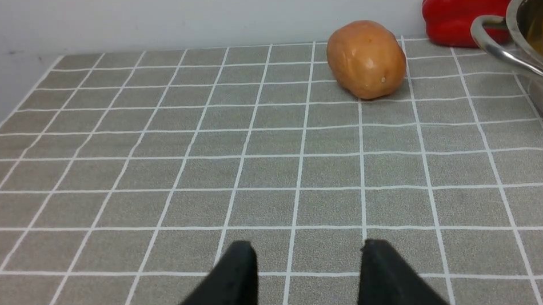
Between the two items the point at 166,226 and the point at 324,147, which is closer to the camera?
the point at 166,226

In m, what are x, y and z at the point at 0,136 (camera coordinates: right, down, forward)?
(-0.230, -0.013, 0.453)

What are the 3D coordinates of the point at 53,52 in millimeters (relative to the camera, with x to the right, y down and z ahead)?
(-246, -114, 599)

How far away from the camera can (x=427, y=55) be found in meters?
0.503

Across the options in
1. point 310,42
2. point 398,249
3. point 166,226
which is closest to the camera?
point 398,249

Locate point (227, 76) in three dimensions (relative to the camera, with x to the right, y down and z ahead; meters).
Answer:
(-0.043, -0.074, 0.506)

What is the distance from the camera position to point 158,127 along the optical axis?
0.444 meters

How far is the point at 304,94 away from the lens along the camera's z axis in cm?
46.7

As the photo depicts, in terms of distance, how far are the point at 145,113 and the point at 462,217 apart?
0.929 feet

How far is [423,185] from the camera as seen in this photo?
0.351 m

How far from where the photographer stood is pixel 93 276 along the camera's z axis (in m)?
0.316

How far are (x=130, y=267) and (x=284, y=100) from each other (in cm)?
20.7

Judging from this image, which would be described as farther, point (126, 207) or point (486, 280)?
point (126, 207)

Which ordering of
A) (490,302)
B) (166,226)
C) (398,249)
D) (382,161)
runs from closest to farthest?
(490,302) < (398,249) < (166,226) < (382,161)

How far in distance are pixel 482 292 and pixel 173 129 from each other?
0.896 feet

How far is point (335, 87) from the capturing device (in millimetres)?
473

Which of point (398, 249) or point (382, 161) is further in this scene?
point (382, 161)

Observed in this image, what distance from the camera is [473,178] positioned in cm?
35.2

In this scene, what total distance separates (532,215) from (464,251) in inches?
2.19

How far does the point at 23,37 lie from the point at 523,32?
512 millimetres

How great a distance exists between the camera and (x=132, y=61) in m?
0.553

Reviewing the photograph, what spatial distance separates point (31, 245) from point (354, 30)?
0.987 ft

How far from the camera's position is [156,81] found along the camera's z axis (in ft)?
1.683
